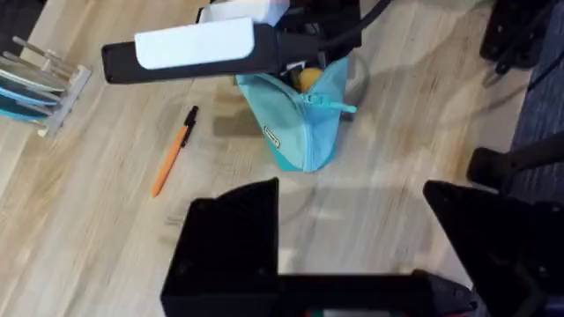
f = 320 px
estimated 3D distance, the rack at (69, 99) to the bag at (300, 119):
38.1 centimetres
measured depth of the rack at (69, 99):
50.5 centimetres
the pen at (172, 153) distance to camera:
46.9 centimetres
